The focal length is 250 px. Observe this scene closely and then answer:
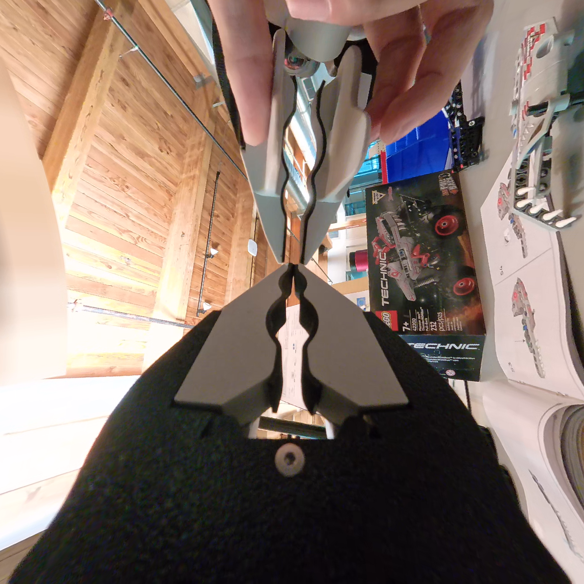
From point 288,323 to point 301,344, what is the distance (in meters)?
0.092

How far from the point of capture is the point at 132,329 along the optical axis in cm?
263.7

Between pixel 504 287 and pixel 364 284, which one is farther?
pixel 364 284

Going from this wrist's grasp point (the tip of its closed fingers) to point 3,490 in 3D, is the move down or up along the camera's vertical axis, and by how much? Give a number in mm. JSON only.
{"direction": "down", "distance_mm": 1099}

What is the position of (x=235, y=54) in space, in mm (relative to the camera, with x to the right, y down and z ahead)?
(-22, -92, 95)

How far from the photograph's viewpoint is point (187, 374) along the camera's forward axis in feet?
0.236

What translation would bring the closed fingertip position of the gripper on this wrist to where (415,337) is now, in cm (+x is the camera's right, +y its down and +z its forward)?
(17.4, 7.8, 19.2)

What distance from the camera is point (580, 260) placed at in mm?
145

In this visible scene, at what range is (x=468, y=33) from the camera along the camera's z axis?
10.3cm

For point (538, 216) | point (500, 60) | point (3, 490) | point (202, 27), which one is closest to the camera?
point (538, 216)

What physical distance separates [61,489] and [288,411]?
2.314m

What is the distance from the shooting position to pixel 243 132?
4.67 inches

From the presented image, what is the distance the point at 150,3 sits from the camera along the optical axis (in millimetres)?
2955

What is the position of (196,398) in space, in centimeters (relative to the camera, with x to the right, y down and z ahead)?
(-2.5, 2.9, 6.5)

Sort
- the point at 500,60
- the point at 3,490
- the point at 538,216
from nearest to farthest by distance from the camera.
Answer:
the point at 538,216, the point at 500,60, the point at 3,490

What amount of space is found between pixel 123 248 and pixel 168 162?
54.80 inches

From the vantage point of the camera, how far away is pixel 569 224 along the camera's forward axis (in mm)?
151

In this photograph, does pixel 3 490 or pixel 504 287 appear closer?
pixel 504 287

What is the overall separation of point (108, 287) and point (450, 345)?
2.932m

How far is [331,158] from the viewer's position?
127 mm

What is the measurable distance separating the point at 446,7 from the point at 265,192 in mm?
105

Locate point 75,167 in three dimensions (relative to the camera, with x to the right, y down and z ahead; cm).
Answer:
(-170.4, -97.9, 192.6)

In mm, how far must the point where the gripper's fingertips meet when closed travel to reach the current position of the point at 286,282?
32

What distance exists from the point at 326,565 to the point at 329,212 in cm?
13.8

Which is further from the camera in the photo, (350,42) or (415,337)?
(415,337)

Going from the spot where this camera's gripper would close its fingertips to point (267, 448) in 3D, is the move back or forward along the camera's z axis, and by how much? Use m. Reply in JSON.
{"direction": "back", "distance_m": 0.101}

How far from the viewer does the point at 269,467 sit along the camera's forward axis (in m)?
0.049
